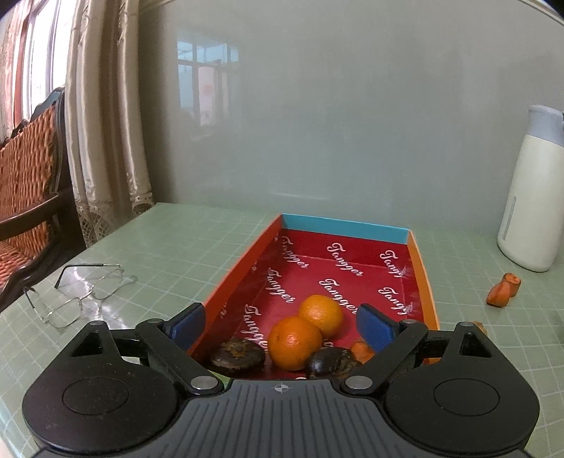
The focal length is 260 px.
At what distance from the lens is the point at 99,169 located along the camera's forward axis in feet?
1.569

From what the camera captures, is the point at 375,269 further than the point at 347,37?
No

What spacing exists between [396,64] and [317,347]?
0.447 metres

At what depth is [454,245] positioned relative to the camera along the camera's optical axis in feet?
1.201

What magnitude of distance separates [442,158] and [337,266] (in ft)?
0.930

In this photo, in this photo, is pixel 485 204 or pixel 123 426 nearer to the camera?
pixel 123 426

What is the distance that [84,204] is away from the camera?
1.645ft

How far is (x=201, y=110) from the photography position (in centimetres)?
49.2

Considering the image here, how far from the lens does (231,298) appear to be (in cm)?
21.9

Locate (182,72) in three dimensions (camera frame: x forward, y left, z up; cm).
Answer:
(46.3, 22.0, 37.8)

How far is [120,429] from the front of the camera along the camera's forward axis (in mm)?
37

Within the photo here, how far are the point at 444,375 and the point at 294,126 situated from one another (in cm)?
46.9

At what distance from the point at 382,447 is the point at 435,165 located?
0.471 m

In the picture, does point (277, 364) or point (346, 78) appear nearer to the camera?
point (277, 364)

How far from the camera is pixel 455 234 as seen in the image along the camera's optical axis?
15.87 inches

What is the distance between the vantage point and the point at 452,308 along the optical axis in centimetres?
24.4

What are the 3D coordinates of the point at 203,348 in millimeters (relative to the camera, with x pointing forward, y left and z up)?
(172, 56, -75)
